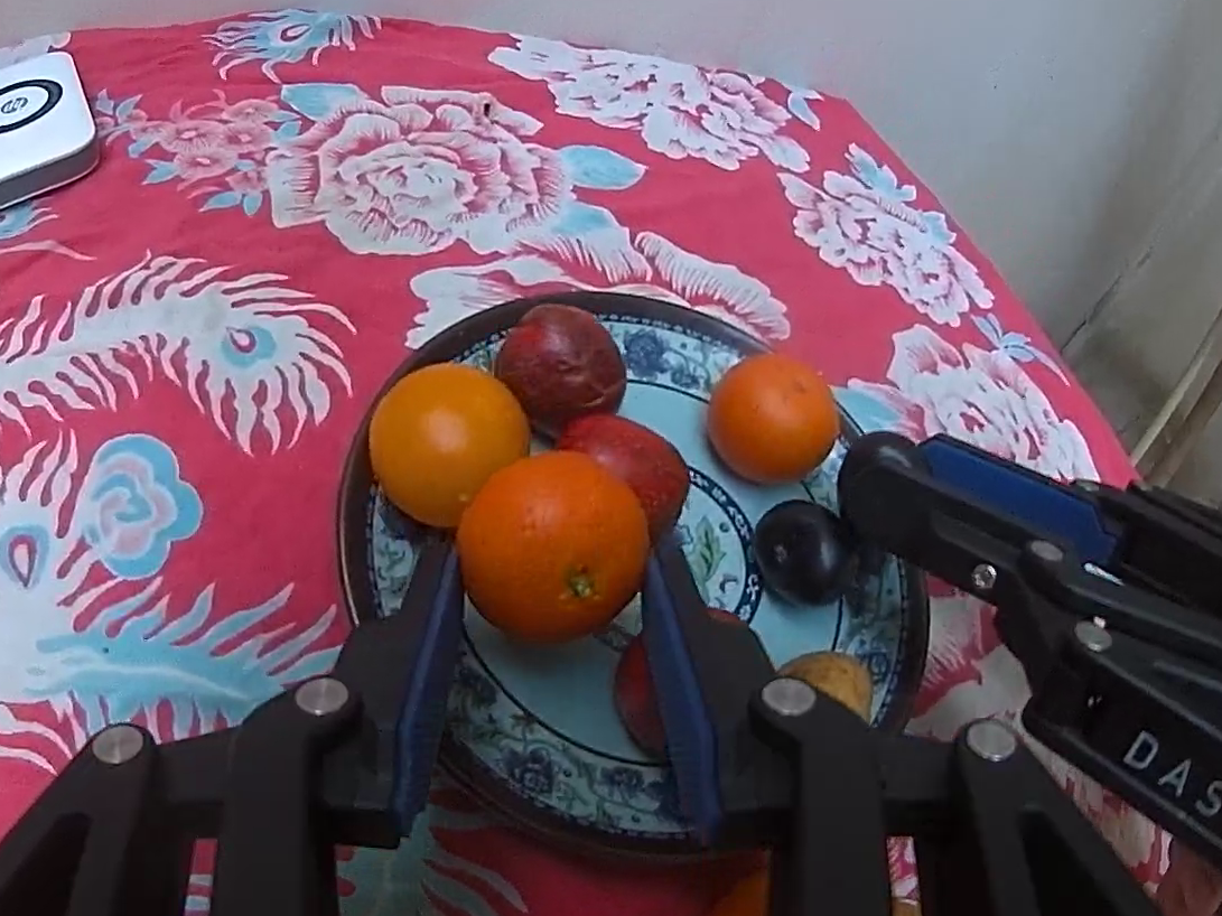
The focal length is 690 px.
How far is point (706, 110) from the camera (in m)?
0.34
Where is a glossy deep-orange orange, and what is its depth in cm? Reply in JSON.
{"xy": [552, 545], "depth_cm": 10.9}
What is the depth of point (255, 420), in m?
0.16
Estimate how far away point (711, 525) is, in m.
0.17
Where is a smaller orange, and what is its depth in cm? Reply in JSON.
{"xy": [770, 417], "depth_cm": 16.3}
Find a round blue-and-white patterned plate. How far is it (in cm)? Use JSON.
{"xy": [895, 638], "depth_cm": 15.0}
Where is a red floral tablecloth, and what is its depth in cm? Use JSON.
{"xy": [72, 409], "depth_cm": 14.5}
